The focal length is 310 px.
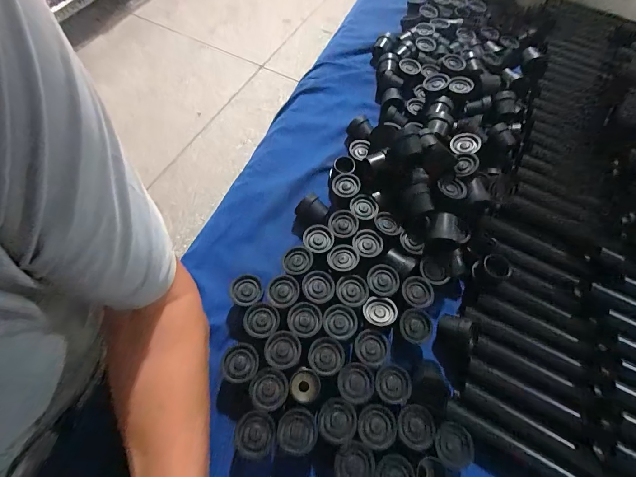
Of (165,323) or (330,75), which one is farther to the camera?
(330,75)

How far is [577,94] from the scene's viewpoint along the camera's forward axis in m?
0.50

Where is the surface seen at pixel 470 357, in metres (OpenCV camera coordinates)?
(0.160, 0.125, 0.330)

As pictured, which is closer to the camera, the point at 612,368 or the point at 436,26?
the point at 612,368

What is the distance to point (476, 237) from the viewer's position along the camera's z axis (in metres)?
0.39

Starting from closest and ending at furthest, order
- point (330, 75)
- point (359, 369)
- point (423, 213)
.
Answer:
1. point (359, 369)
2. point (423, 213)
3. point (330, 75)

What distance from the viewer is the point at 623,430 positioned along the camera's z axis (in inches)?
11.84

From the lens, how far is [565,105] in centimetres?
49.2

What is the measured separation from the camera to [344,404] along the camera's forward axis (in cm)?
29.1

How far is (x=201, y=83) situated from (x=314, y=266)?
1.68 meters

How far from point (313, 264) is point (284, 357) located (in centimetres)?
10.0

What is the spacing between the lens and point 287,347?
0.31m

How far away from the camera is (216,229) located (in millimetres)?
405

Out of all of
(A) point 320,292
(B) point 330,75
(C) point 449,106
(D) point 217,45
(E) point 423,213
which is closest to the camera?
(A) point 320,292

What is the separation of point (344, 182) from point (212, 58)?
1.72 m

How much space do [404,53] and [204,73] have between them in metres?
1.48

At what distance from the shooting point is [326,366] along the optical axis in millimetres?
305

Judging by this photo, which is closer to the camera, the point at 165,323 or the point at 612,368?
the point at 165,323

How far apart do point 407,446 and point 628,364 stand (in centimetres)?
25.1

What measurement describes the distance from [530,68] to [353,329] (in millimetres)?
552

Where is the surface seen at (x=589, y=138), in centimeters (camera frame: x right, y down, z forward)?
(39.4, -14.4, 45.5)

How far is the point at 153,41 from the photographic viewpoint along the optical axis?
172.6cm

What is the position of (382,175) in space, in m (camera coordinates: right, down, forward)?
(0.088, -0.084, 0.425)
